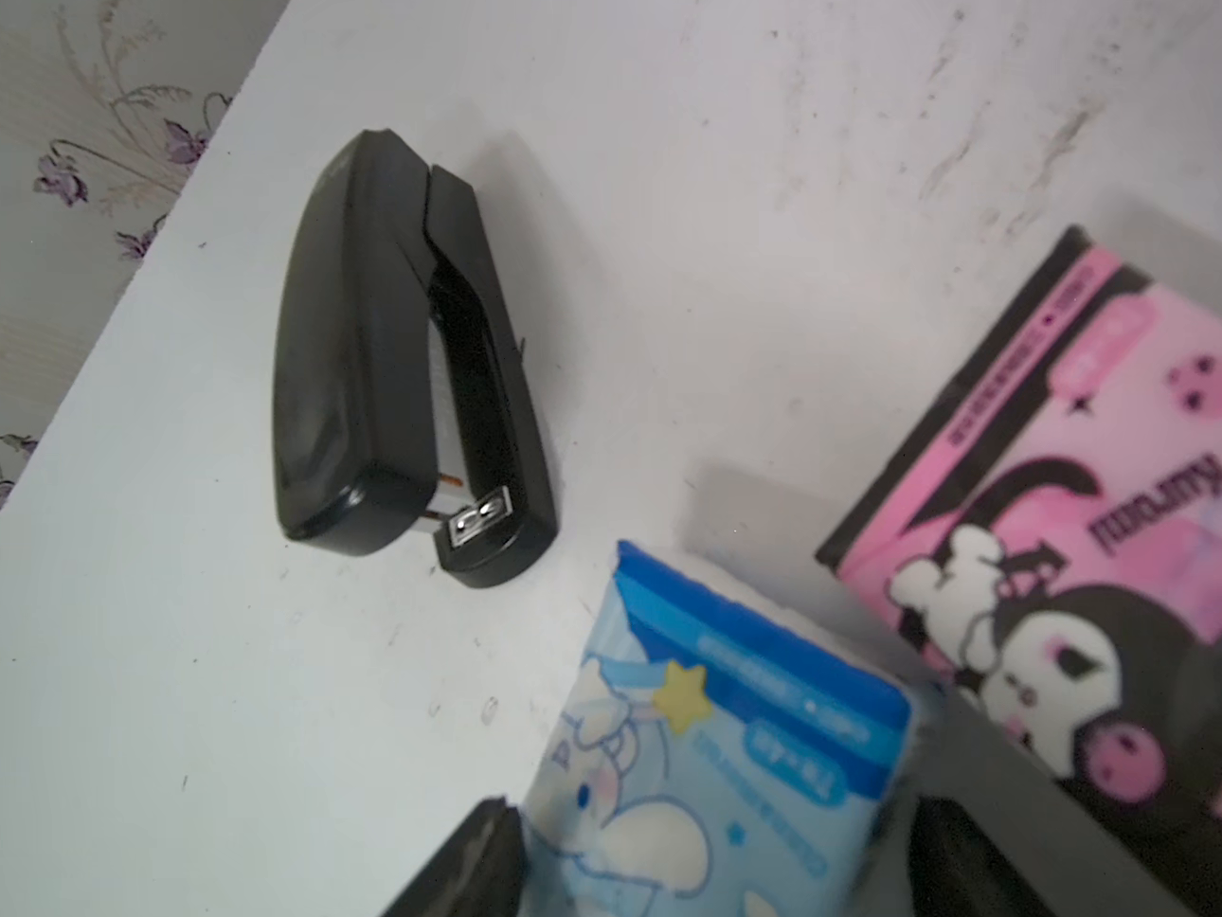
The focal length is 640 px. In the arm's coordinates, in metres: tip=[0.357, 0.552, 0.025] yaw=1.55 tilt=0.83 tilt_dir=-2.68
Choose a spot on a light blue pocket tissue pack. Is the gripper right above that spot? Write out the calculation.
Light blue pocket tissue pack: at (733, 725)
Where the gripper would land: (703, 836)
Error right in the image ≈ 0.011 m
Error up in the image ≈ 0.017 m
Image right, in the arm's axes = (cos(yaw), sin(yaw)) = (cos(1.55), sin(1.55)) = (0.021, 1.000)
Image up, in the arm's axes = (-sin(yaw), cos(yaw)) = (-1.000, 0.021)
Move = error right × image right + error up × image up = 0.011 × (0.021, 1.000) + 0.017 × (-1.000, 0.021) = (-0.017, 0.011) m
Goal = tip + move = (0.357, 0.552) + (-0.017, 0.011) = (0.340, 0.563) m
Distance to move = √((-0.017)² + 0.011²) = 0.02025 m
Lined up (within 0.02 m)? 0.02025 ≥ 0.02, so no
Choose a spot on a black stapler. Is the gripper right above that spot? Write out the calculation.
Black stapler: at (400, 360)
Where the gripper would land: (703, 836)
Error right in the image ≈ -0.053 m
Error up in the image ≈ 0.073 m
Image right, in the arm's axes = (cos(yaw), sin(yaw)) = (cos(1.55), sin(1.55)) = (0.021, 1.000)
Image up, in the arm's axes = (-sin(yaw), cos(yaw)) = (-1.000, 0.021)
Move = error right × image right + error up × image up = -0.053 × (0.021, 1.000) + 0.073 × (-1.000, 0.021) = (-0.074, -0.051) m
Goal = tip + move = (0.357, 0.552) + (-0.074, -0.051) = (0.283, 0.501) m
Distance to move = √((-0.074)² + (-0.051)²) = 0.090 m
Lined up (within 0.02 m)? 0.090 ≥ 0.02, so no
